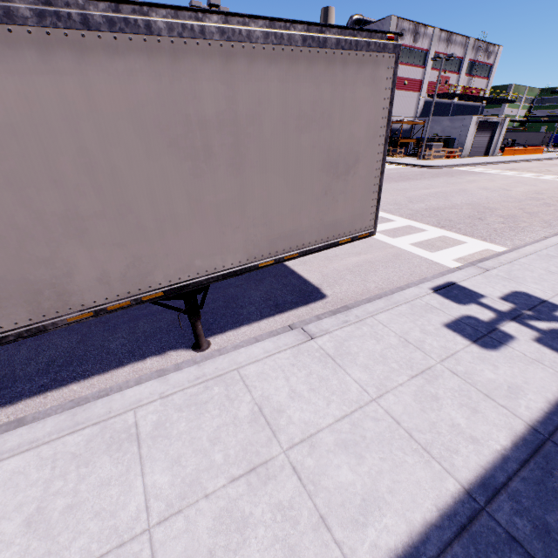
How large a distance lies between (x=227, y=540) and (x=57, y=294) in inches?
112

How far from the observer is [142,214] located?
308cm

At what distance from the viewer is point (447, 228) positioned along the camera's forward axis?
10289 mm

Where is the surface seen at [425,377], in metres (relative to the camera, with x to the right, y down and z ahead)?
(1.91, 1.30, 3.65)

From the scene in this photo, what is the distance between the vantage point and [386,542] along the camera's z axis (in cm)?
218

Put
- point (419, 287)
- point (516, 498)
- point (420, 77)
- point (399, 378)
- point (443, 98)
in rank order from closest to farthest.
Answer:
point (516, 498) → point (399, 378) → point (419, 287) → point (420, 77) → point (443, 98)

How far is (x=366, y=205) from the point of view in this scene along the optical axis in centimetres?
473

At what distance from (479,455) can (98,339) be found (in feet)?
17.7

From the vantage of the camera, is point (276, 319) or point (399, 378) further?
point (276, 319)

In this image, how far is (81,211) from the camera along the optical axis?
2801 mm

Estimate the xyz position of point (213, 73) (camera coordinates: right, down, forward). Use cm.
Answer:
(-68, -212, 288)

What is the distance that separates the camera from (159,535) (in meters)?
2.20

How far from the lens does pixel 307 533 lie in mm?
2225

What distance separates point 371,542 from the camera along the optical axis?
2.18m

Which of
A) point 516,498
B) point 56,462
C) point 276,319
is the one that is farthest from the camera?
point 276,319

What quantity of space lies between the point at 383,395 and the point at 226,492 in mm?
2027

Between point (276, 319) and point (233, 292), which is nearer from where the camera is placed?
point (276, 319)

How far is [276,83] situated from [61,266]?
310 centimetres

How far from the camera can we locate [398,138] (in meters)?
39.4

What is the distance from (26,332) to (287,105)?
3884mm

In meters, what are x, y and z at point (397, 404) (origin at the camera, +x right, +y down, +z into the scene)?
(1.39, 1.48, 3.28)

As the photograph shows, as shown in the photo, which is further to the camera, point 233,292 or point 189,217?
point 233,292

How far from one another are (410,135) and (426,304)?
4557 centimetres
